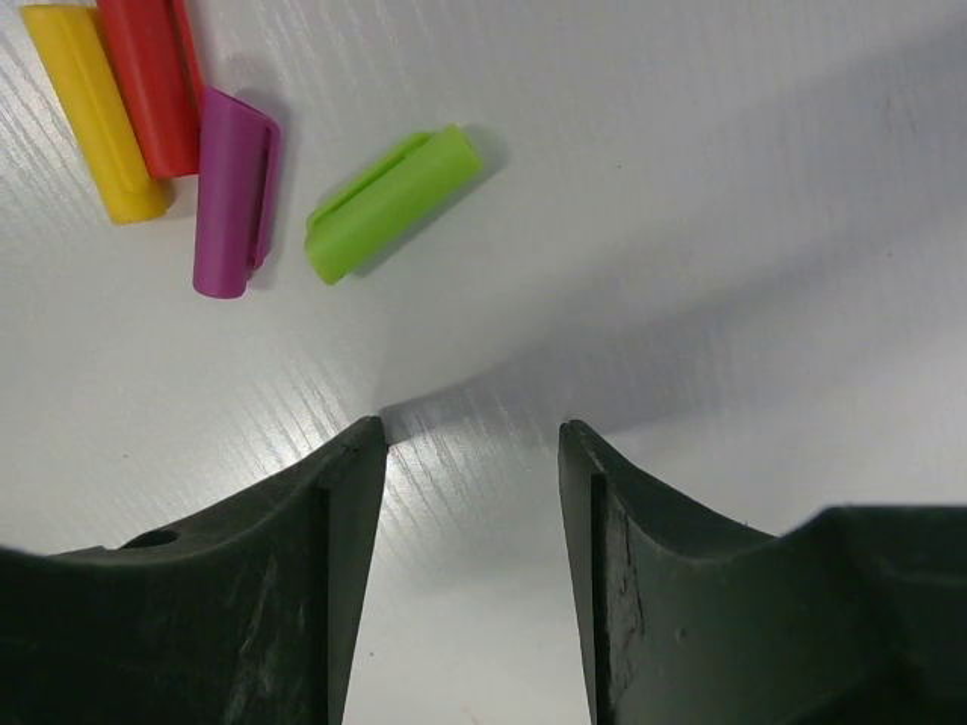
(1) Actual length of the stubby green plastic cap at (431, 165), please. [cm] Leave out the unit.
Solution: 4.2
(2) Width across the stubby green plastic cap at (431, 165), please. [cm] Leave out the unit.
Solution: 1.5
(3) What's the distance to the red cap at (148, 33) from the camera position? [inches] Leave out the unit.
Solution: 4.4
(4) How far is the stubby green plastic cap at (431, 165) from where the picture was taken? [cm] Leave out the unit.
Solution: 12.2
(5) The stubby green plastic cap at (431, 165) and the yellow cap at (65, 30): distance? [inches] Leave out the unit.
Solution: 2.8
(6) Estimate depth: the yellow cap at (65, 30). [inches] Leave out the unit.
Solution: 4.3
